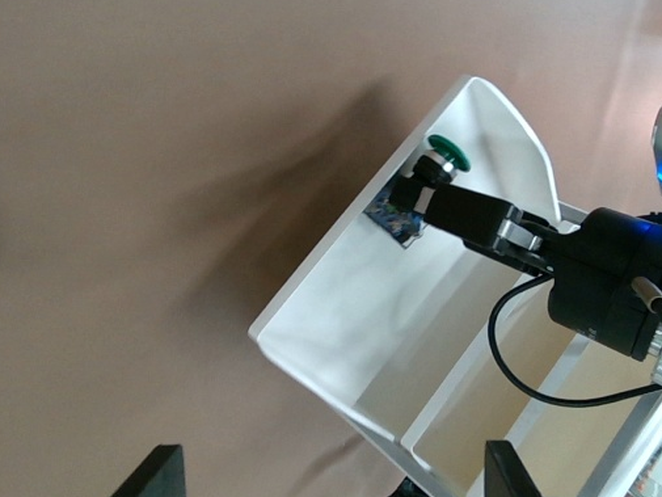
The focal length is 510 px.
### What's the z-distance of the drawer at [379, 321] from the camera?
17.7in.

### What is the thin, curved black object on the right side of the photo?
It is a black cable that loops beside the robot arm.

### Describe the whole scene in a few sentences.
A black robot arm reaches in from the right over an open white drawer, with its gripper near a green-topped item and a blue patterned object inside. More drawers or compartments with cream-coloured insides sit to the lower right. The surface around them is a plain brownish pink with soft shadows, and two dark gripper fingers show at the bottom edge.

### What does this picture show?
It shows a black robot arm reaching into an open white drawer that holds a few small items, seen from above a plain brownish surface.

